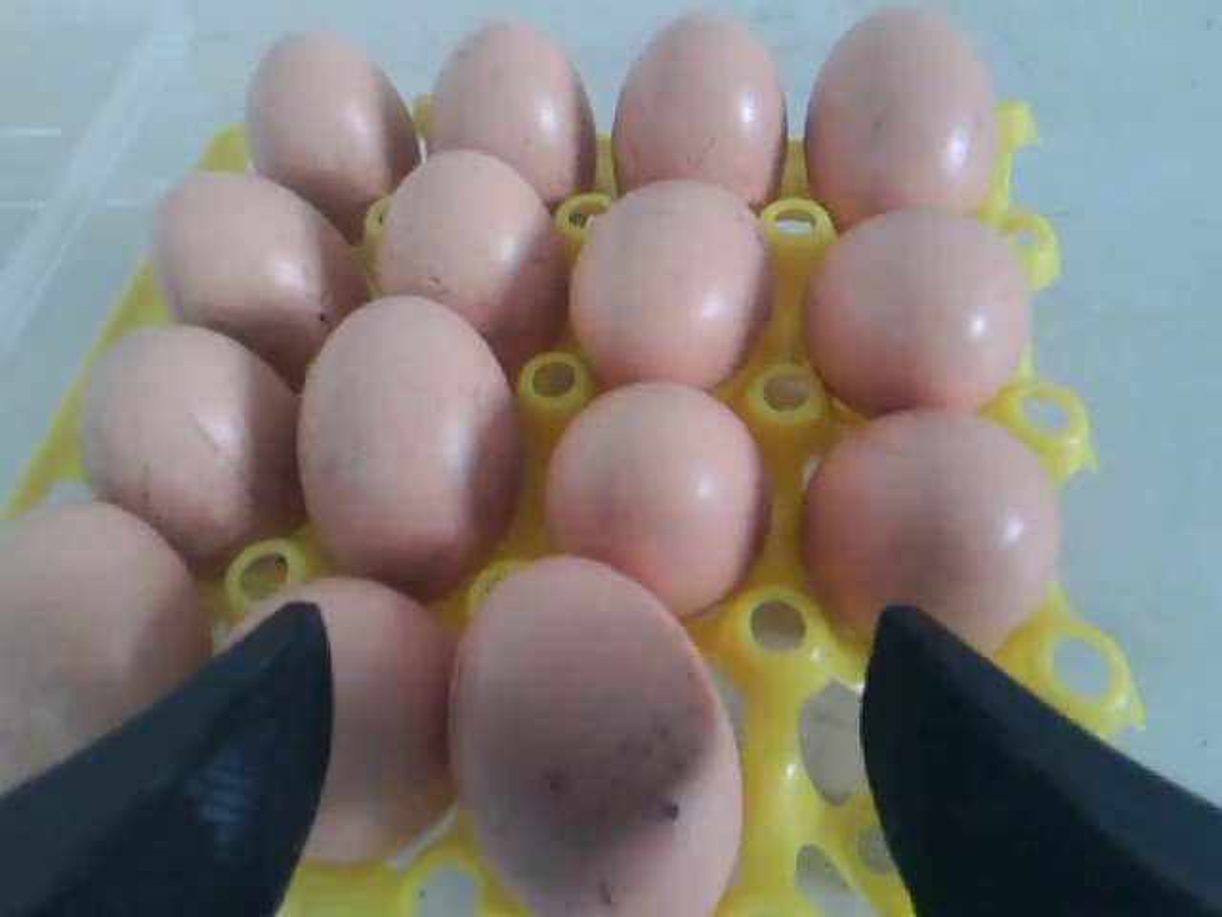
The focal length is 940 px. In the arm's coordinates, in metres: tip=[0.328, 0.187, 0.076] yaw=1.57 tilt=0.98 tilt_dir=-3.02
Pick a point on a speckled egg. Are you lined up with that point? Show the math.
Speckled egg: at (590, 734)
Where the gripper would land, going straight down: (619, 707)
Gap right in the image ≈ -0.004 m
Gap up in the image ≈ -0.003 m
Image right, in the arm's axes = (cos(yaw), sin(yaw)) = (cos(1.57), sin(1.57)) = (0.001, 1.000)
Image up, in the arm's axes = (-sin(yaw), cos(yaw)) = (-1.000, 0.001)
Move = gap right · image right + gap up · image up = -0.004 · (0.001, 1.000) + (-0.003) · (-1.000, 0.001) = (0.003, -0.004) m
New position = tip + move = (0.328, 0.187) + (0.003, -0.004) = (0.331, 0.183) m
Length of the move = √(0.003² + (-0.004)²) = 0.005 m
Lined up (within 0.02 m)? 0.005 < 0.02, so yes
